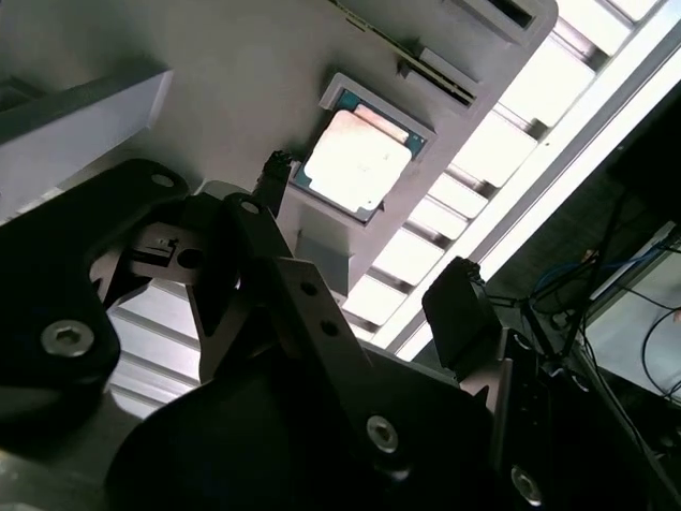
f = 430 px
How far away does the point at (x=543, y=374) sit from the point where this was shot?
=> around 10.9 cm
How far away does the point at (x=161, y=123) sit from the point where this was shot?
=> around 21.6 cm
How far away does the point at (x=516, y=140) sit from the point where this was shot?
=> around 22.4 cm
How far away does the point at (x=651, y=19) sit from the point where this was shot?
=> around 19.4 cm
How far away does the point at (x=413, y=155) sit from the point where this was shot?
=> around 20.9 cm
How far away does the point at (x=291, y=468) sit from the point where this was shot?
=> around 6.1 cm
